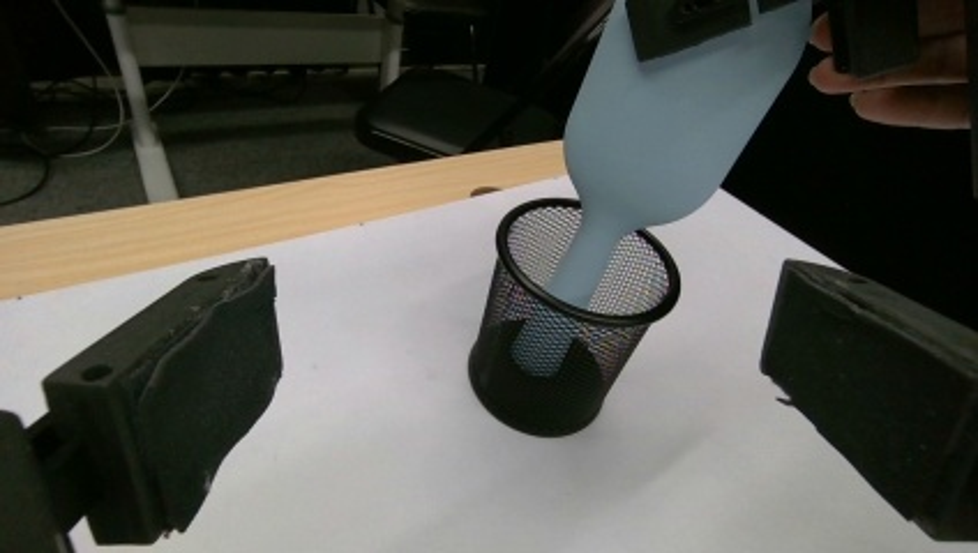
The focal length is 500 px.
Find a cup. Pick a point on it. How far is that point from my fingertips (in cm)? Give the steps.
Where the fingertips would meet: at (531, 310), depth ≈ 11.4 cm
Cup: at (573, 335), depth ≈ 22.0 cm
Forward = object depth − fingertip depth = 22.0 − 11.4 = 10.6 cm
Right of the fingertips ≈ 2.7 cm
Down from the fingertips ≈ 1.8 cm
Straight-line distance = √(forward² + right² + down²) = √(10.6² + 2.7² + 1.8²) = 11.1 cm
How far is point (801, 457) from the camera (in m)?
0.300
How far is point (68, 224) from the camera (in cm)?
34.6
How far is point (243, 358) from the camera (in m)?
0.082
